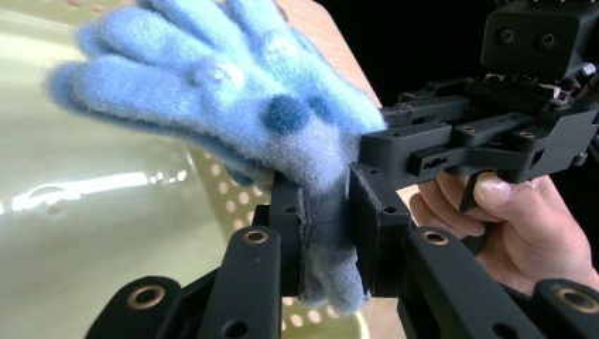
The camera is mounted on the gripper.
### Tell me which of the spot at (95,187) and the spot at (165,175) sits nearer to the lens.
The spot at (95,187) is closest.

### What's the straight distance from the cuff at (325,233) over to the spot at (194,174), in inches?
Looks like 7 inches.

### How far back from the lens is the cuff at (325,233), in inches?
3 inches, roughly.

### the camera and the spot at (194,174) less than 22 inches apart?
Yes

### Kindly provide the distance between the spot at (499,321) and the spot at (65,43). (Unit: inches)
Roughly 11 inches.

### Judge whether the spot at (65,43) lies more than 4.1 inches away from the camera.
Yes

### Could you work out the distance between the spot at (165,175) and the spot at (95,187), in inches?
Looks like 2 inches.

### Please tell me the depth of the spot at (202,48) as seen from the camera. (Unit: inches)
It's about 3 inches away.

